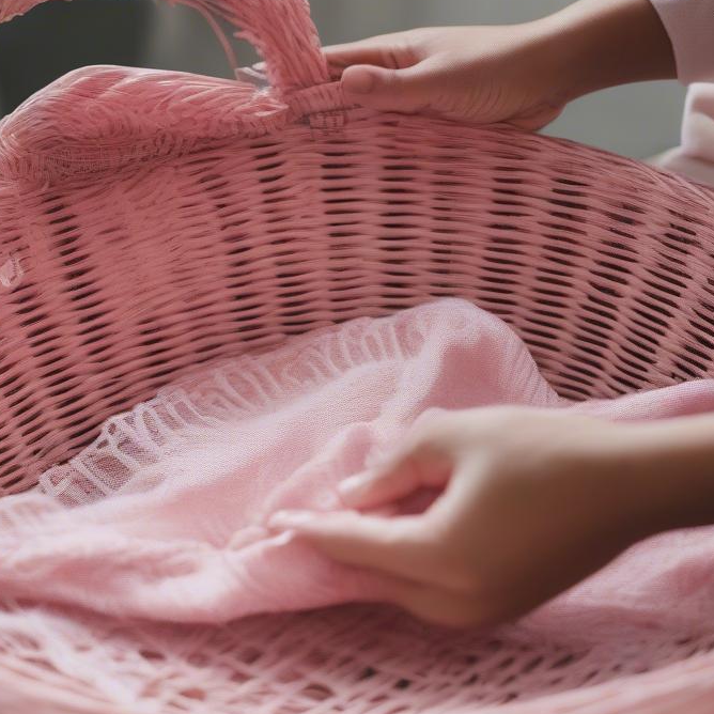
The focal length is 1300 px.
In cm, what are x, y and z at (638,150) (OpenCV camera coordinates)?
(36, -27, 170)

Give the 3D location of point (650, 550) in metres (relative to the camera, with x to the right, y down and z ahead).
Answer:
(0.14, 0.10, 0.65)

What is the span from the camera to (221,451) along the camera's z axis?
69cm

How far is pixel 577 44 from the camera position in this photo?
0.80 meters

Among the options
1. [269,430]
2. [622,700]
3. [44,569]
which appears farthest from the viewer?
[269,430]

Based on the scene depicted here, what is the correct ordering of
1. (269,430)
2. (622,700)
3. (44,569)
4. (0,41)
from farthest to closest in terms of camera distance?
(0,41) > (269,430) > (44,569) > (622,700)

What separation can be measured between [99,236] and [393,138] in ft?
0.65

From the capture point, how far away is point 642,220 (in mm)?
818

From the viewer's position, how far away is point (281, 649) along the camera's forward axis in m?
0.60

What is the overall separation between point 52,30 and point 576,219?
909 millimetres

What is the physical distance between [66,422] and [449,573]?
37 cm

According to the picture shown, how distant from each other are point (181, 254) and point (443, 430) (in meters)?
0.34

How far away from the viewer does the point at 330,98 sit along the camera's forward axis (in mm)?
800

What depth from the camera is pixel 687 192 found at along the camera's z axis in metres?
0.80

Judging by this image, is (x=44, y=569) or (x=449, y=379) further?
(x=449, y=379)

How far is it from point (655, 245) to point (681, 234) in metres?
0.02

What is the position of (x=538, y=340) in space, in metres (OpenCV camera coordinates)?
(0.12, -0.01, 0.86)

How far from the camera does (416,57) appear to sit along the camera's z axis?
81 centimetres

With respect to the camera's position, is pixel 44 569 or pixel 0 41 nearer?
pixel 44 569

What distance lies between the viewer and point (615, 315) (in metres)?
0.84

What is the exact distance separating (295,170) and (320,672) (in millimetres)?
363

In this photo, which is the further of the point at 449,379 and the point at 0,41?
the point at 0,41

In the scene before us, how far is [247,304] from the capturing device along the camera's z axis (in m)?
0.85
